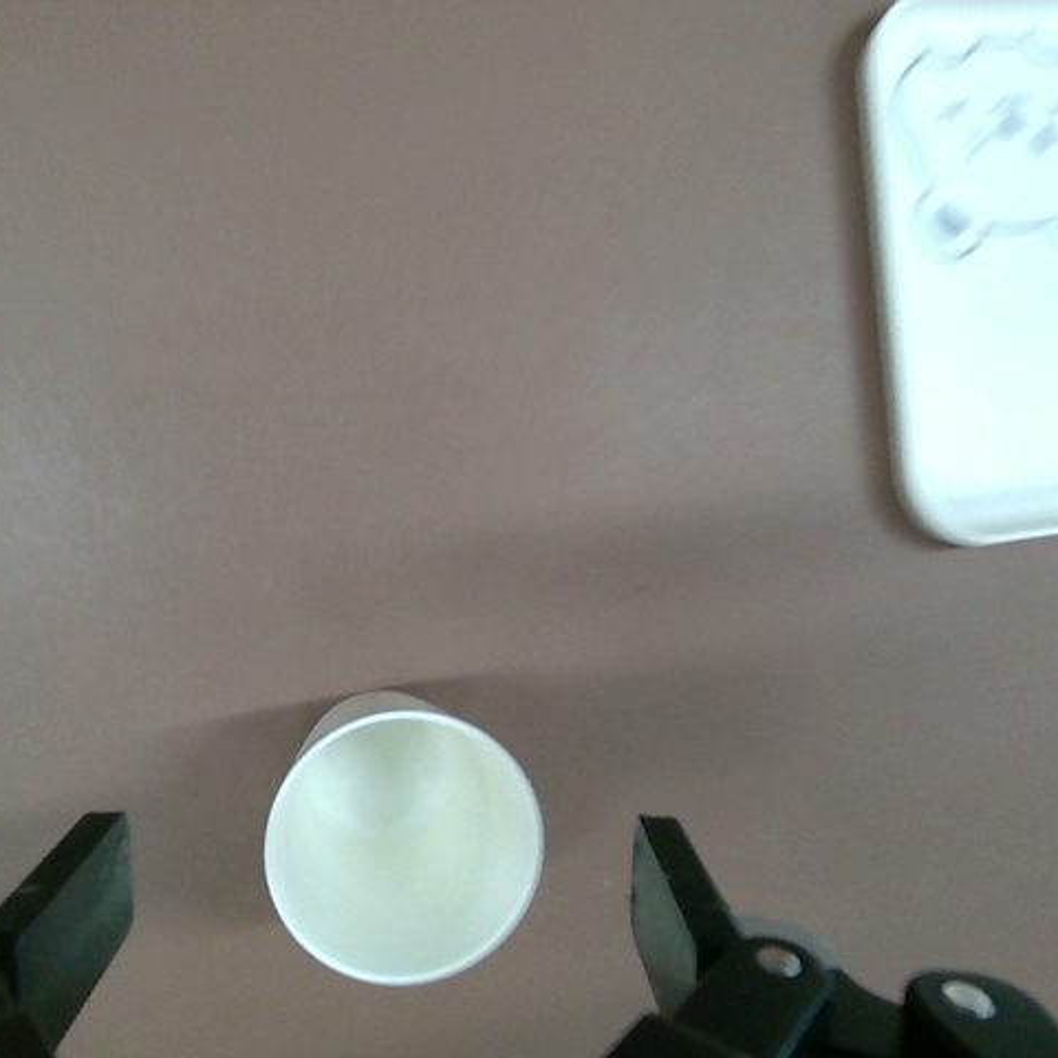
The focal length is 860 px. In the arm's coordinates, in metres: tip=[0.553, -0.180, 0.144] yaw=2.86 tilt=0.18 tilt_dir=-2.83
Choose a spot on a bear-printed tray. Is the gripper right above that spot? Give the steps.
Bear-printed tray: at (1012, 289)
Going straight down, the gripper lands at: (347, 714)
Offset right in the image ≈ 0.277 m
Offset up in the image ≈ 0.163 m
Image right, in the arm's axes = (cos(yaw), sin(yaw)) = (cos(2.86), sin(2.86)) = (-0.961, 0.278)
Image up, in the arm's axes = (-sin(yaw), cos(yaw)) = (-0.278, -0.961)
Move = offset right × image right + offset up × image up = 0.277 × (-0.961, 0.278) + 0.163 × (-0.278, -0.961) = (-0.312, -0.080) m
New position = tip + move = (0.553, -0.180) + (-0.312, -0.080) = (0.241, -0.260) m
Distance to move = √((-0.312)² + (-0.080)²) = 0.322 m
Lined up (within 0.02 m)? 0.322 ≥ 0.02, so no
